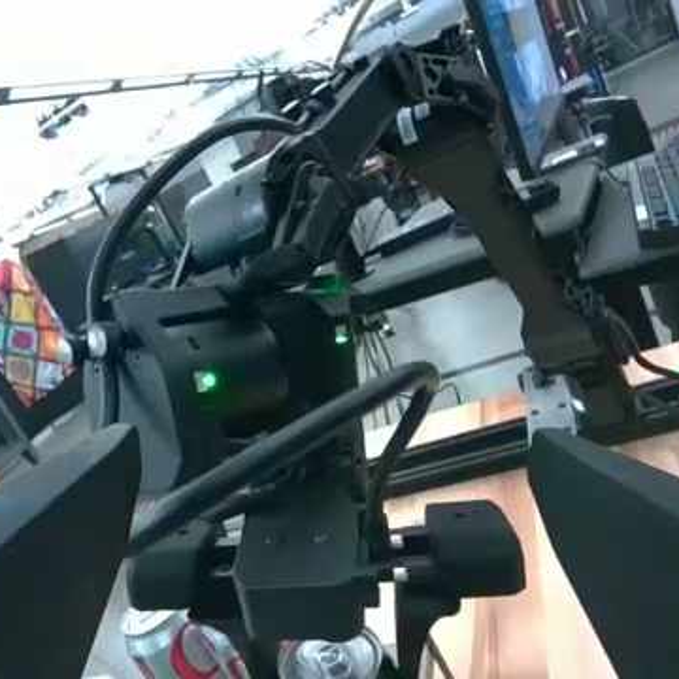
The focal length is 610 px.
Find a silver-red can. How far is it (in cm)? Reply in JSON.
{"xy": [168, 644], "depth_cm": 41.0}
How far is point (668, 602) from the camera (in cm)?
7.4
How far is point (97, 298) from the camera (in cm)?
24.2
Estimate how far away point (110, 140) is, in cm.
513.7
